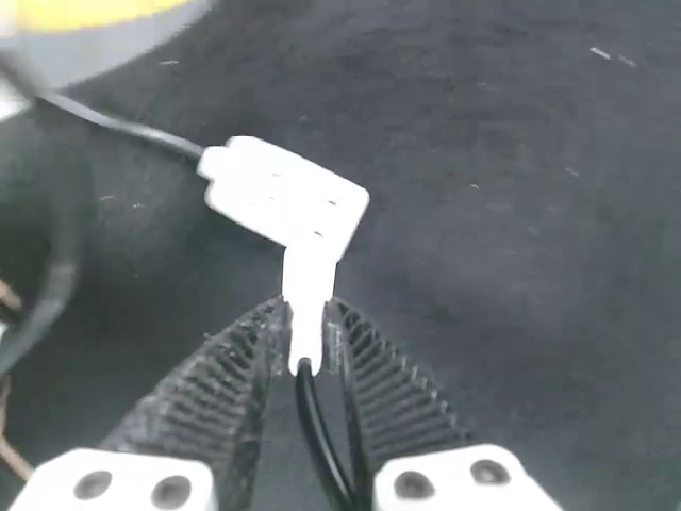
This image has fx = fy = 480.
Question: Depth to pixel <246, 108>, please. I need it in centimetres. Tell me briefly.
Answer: From the lens, pixel <246, 108> is about 17.8cm away.

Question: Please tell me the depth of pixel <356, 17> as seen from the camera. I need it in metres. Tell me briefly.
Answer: Looking through the camera, pixel <356, 17> is about 0.174m away.

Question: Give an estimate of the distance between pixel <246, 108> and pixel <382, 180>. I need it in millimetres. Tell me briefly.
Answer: Going straight from pixel <246, 108> to pixel <382, 180> covers 57mm.

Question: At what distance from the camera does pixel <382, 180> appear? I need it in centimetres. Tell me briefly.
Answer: The camera is separated from pixel <382, 180> by 18.3cm.

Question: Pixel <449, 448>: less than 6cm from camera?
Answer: no

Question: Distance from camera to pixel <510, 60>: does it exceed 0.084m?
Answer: yes

